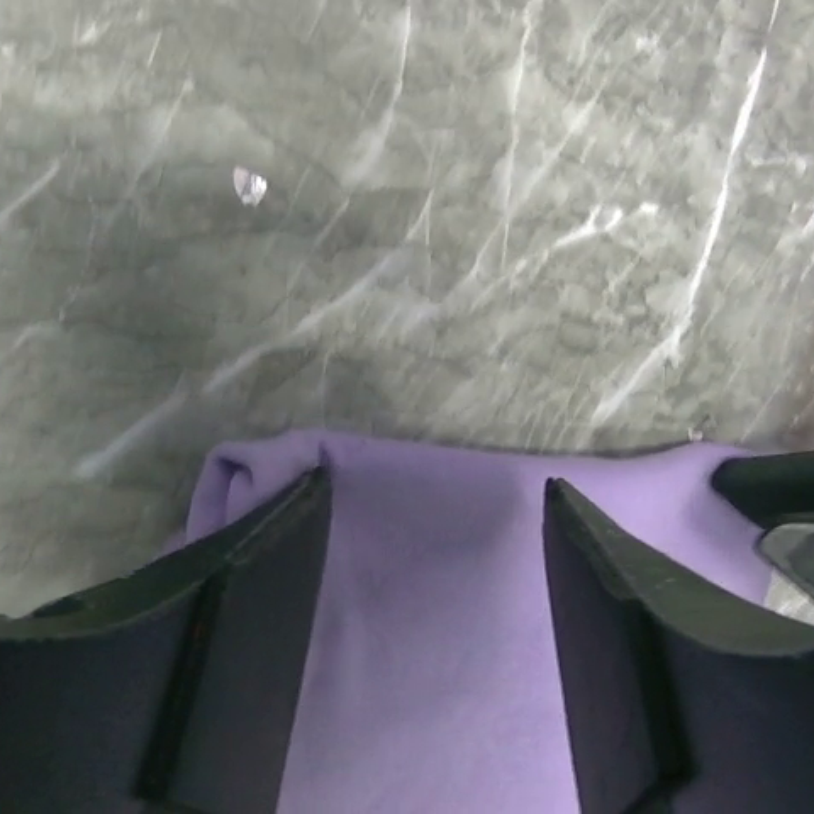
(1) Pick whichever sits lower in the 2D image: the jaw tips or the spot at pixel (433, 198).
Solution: The jaw tips
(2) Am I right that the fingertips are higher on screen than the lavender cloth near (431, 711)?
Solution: Yes
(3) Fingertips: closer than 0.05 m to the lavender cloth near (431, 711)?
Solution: No
